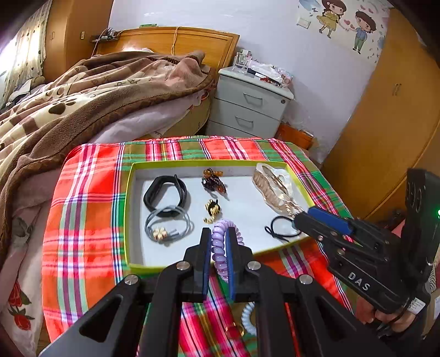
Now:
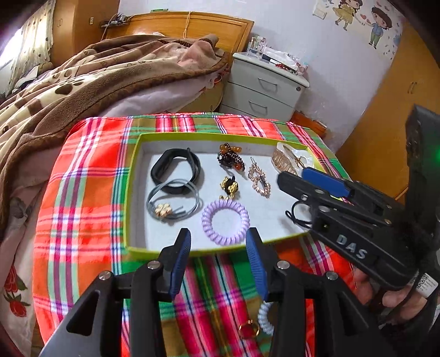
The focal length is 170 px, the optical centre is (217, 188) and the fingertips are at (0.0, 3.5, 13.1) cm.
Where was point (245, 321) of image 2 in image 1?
[231, 323]
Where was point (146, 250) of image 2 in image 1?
[144, 266]
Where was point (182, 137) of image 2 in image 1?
[169, 165]
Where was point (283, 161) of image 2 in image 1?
[262, 180]
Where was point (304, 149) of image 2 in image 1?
[282, 168]
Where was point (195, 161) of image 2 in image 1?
[182, 187]
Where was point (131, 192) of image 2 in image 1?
[128, 216]
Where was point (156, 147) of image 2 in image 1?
[148, 173]
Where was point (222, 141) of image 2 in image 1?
[205, 166]
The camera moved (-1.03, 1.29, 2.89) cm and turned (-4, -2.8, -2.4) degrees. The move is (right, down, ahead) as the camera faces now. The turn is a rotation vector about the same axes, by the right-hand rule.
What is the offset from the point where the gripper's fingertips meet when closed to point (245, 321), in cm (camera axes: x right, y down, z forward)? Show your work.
In image 1: (231, 323)
Lens distortion: too large to triangulate
Estimated depth ≈ 12.3 cm
Right of the camera ≈ 2.7 cm
Down from the camera ≈ 12.6 cm
From the fingertips = (right, down, depth) - fingertips = (2.7, 12.6, 12.3) - (0.0, 3.5, 13.1) = (2.7, 9.1, -0.8) cm
Between the fingers? no
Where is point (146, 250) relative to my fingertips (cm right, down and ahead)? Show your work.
In image 1: (144, 266)
Lens distortion: too large to triangulate
Estimated depth ≈ 11.5 cm
Right of the camera ≈ -5.4 cm
Down from the camera ≈ 4.7 cm
From the fingertips = (right, down, depth) - fingertips = (-5.4, 4.7, 11.5) - (0.0, 3.5, 13.1) = (-5.4, 1.2, -1.6) cm
Between the fingers? no
